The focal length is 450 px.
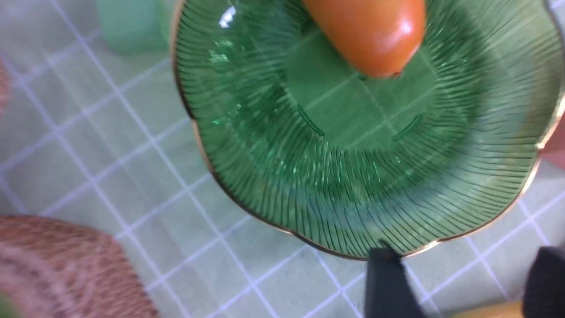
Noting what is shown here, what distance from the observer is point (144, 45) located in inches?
11.81

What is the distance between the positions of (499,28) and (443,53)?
39 mm

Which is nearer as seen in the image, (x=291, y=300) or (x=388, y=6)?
(x=388, y=6)

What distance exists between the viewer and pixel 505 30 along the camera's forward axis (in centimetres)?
31.3

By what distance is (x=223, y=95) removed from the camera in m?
0.295

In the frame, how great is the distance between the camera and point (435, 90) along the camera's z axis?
33.3 centimetres

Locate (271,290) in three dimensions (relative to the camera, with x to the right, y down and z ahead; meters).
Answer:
(-0.007, 0.091, 0.315)

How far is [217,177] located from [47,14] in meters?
0.168

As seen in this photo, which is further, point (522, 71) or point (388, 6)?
point (522, 71)

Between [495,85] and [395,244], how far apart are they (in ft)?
0.437

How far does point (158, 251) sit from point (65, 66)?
14.1cm

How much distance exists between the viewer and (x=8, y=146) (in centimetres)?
30.8

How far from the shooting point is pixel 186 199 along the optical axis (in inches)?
12.30

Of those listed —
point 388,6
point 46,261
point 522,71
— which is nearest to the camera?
point 46,261

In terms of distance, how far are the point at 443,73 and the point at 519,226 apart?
0.131m

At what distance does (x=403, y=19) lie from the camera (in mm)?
253

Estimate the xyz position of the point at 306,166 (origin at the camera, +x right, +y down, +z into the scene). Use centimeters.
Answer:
(1.6, 0.5, 31.2)

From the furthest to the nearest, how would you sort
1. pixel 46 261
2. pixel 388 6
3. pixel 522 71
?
pixel 522 71
pixel 388 6
pixel 46 261

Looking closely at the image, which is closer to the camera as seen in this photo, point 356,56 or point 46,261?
point 46,261

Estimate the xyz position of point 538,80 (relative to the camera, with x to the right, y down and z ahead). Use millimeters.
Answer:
(169, -52, 300)

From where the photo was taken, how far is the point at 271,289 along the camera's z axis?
12.40 inches

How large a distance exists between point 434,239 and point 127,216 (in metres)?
0.205

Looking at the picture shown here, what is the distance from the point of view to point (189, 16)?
281mm
